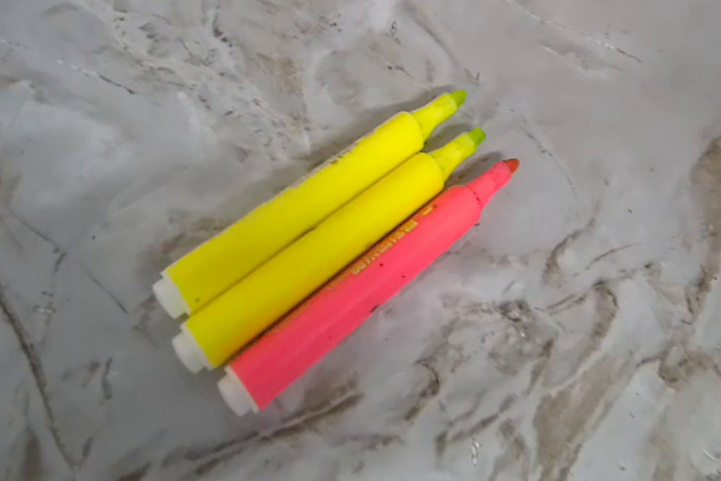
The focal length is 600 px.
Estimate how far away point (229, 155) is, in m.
0.204
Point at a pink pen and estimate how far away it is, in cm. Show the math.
Pixel: (289, 350)
Endpoints: (227, 402), (508, 160)
Apparent size = √((508 - 227)² + (402 - 160)²) = 371 px
True size ≈ 11.8 cm
Depth = focal length × true size / apparent size = 600 × 11.8 / 371 = 19.1 cm
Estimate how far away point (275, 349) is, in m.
0.174
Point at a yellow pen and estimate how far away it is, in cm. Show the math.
Pixel: (247, 309)
Endpoints: (180, 359), (484, 138)
Apparent size = √((484 - 180)² + (359 - 138)²) = 376 px
True size ≈ 12.1 cm
Depth = focal length × true size / apparent size = 600 × 12.1 / 376 = 19.3 cm
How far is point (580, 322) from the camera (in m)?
0.215
